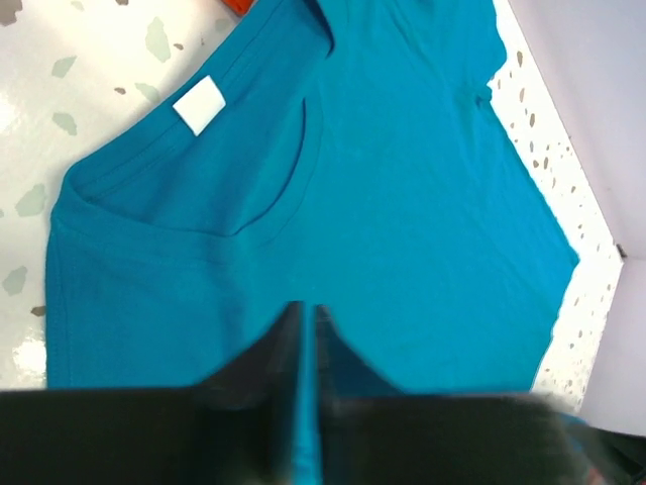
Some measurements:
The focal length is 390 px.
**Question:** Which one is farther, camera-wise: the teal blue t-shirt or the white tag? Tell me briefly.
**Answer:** It would be the teal blue t-shirt.

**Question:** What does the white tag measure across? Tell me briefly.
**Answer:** About 2.7 centimeters.

